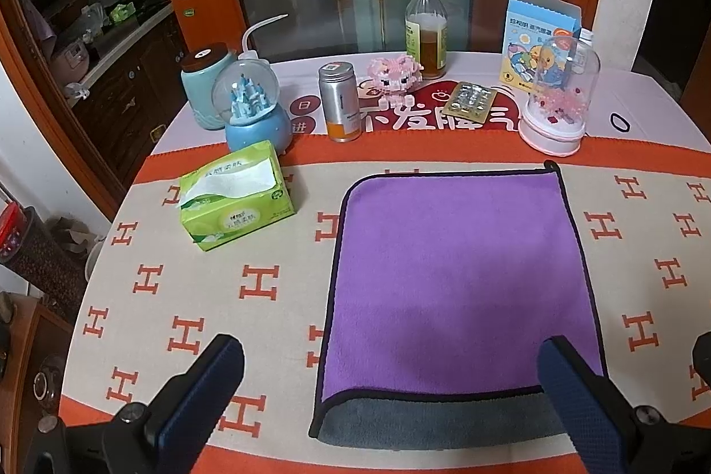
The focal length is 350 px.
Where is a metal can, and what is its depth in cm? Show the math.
Position in the image: (339, 101)
Endpoints: (321, 104), (358, 99)
Size in pixels = sqrt((358 - 321)^2 + (104 - 99)^2) = 37 px
Real size ≈ 5.1 cm
Depth = focal length * real size / size in pixels = 350 * 5.1 / 37 = 48.2 cm
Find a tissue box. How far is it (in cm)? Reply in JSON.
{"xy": [235, 195], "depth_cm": 37.4}
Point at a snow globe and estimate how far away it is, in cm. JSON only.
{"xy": [255, 109], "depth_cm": 44.7}
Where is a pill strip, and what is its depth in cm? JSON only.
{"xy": [469, 102], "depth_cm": 54.9}
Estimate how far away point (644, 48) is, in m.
2.199
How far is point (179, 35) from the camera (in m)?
1.457
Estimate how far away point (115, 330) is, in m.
0.346
